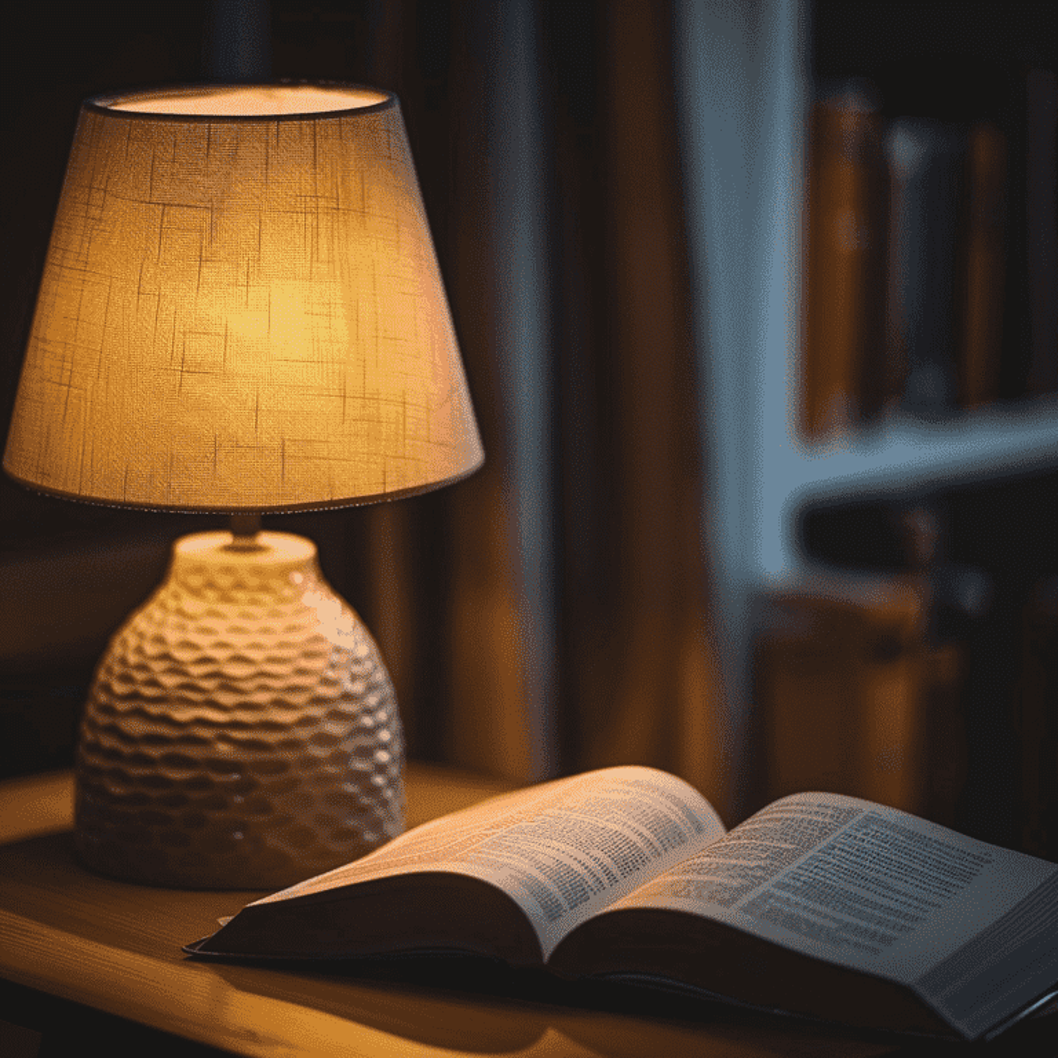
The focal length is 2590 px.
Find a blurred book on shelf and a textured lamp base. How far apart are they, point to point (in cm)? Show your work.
Blurred book on shelf: at (843, 266), depth ≈ 174.0 cm
Textured lamp base: at (239, 728), depth ≈ 115.4 cm
Offset in the image plane ≈ 43.1 cm
Depth offset = 174.0 - 115.4 = 58.6 cm
Straight-line distance = √(offset in the image plane² + depth offset²) = √(43.1² + 58.6²) = 72.7 cm
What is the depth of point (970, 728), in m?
1.745
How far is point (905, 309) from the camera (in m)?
1.785
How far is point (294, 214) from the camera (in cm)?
109.1
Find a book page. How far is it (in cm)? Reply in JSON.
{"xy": [551, 846], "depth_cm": 109.2}
